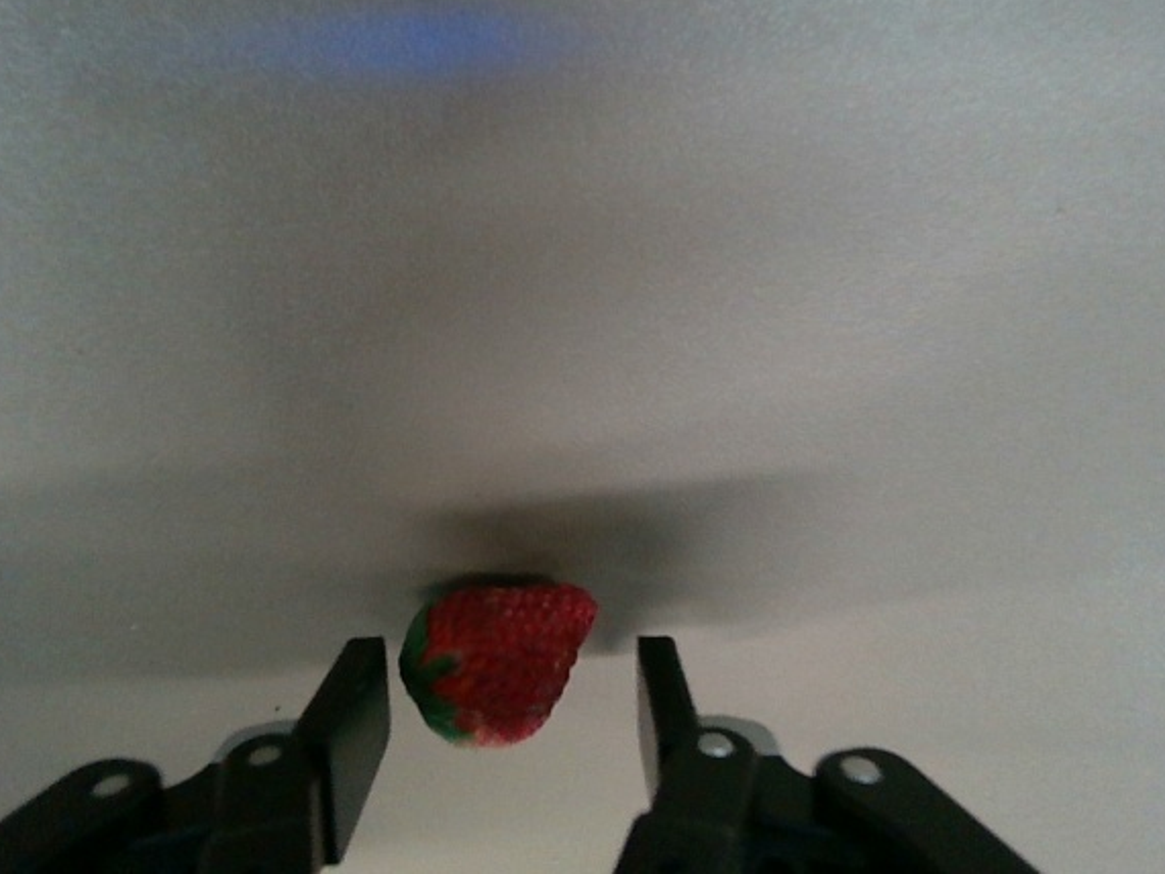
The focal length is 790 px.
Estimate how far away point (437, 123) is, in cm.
11.7
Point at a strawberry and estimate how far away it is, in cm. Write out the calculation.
Position in the image: (488, 654)
Edge pixels: (400, 663), (574, 663)
Apparent size = 574 − 400 = 174 px
Actual size ≈ 3.4 cm
Depth = focal length × actual size / apparent size = 790 × 3.4 / 174 = 15.4 cm
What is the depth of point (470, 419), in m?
0.143
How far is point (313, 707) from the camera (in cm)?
13.0
